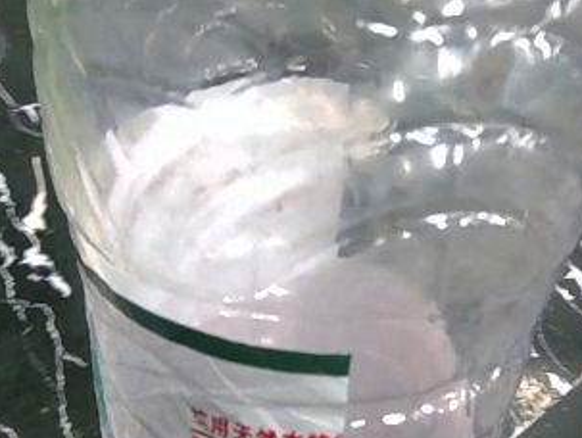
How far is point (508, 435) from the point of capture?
353 millimetres

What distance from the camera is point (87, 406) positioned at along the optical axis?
31.4cm

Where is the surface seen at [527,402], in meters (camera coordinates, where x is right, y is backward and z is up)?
(0.117, -0.361, -0.091)

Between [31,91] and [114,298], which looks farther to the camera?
[31,91]

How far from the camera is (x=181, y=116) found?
0.208 feet

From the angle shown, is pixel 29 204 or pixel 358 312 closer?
pixel 358 312

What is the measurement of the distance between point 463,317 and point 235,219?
0.070ft

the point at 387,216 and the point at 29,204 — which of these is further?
the point at 29,204

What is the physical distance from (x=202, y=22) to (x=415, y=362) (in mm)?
33

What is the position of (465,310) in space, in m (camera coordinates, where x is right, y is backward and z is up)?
(0.015, -0.064, -0.008)

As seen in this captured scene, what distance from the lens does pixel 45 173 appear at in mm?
342

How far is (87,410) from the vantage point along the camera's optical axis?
31.4 centimetres

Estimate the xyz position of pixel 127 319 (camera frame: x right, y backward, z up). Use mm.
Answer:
(-15, -67, -9)

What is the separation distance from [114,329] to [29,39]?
32.2cm

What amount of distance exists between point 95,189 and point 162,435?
0.077 feet

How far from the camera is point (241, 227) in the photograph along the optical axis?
0.062 m

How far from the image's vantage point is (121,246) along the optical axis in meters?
0.066

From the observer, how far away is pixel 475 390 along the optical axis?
0.223 ft

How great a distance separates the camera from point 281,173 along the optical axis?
0.061m

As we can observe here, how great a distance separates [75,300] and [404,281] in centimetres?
28.7
